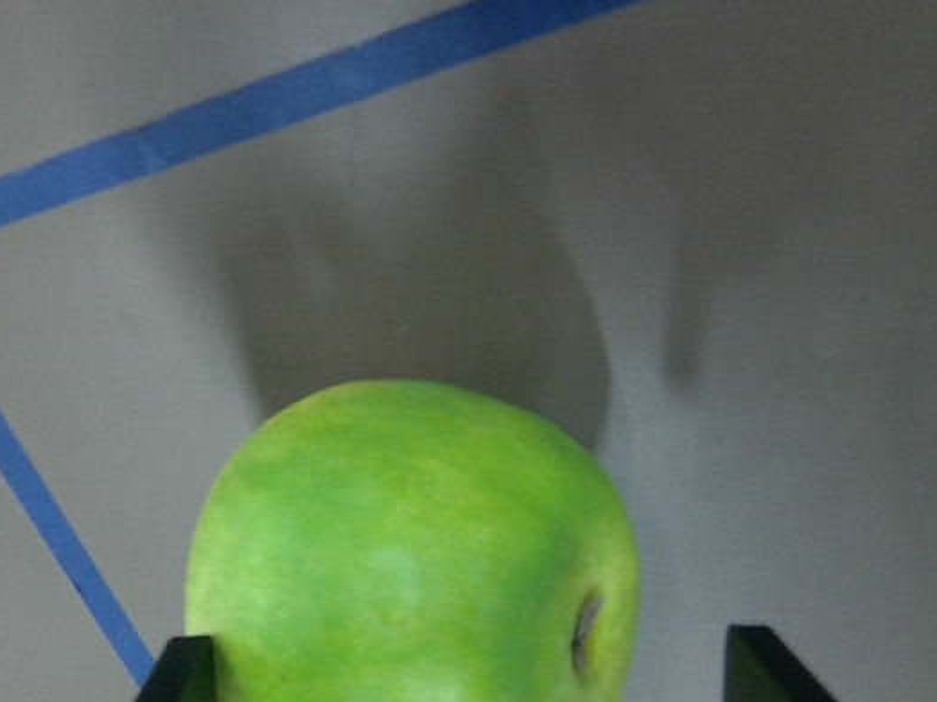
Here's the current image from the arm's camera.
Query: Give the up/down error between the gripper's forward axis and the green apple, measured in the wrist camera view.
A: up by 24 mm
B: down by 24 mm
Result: A: up by 24 mm
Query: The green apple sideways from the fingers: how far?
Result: Left by 10 mm.
